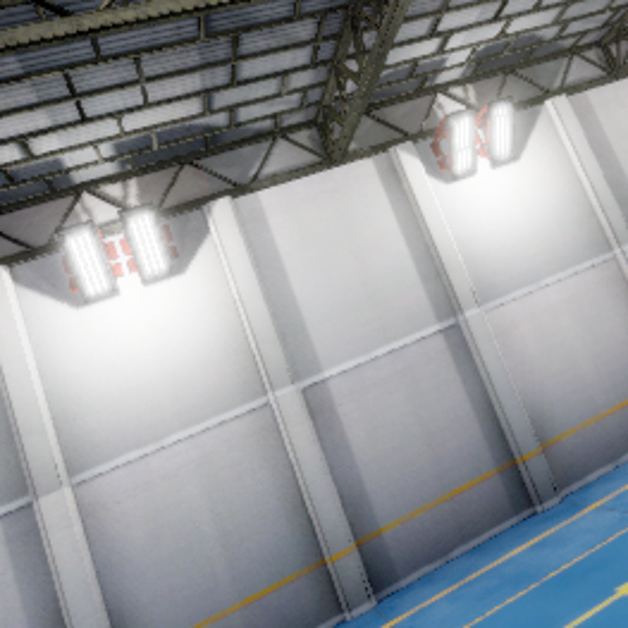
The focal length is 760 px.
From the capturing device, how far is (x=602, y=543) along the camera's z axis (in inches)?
468

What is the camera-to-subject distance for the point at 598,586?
34.1 feet

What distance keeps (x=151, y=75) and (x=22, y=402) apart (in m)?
6.14

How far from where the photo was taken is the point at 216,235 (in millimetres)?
15625

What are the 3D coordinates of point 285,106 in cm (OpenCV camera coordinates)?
(-54, -416, 1518)

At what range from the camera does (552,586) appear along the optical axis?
11265 mm

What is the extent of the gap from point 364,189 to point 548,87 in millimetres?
5342

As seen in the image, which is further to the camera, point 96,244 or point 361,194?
point 361,194

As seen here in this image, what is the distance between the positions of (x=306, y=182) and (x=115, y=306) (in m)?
4.26

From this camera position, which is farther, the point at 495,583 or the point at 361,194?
the point at 361,194

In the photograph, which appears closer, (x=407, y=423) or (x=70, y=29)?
(x=70, y=29)

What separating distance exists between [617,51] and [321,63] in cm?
823

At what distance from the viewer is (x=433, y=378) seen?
51.9 ft

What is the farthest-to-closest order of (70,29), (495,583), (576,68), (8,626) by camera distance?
(576,68) > (8,626) > (495,583) > (70,29)

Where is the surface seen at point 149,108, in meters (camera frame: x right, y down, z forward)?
(-2.66, -3.48, 13.18)

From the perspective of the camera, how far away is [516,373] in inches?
630

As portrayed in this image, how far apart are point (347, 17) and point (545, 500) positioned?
9.99 m

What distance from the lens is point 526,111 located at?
16.9 meters

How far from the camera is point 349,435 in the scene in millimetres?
15510

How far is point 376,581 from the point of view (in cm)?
1518

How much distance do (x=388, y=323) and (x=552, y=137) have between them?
19.4 feet

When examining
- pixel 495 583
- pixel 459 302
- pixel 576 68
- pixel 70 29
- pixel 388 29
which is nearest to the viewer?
pixel 70 29

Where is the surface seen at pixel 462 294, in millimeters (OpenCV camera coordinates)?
(3117, -419, 15889)
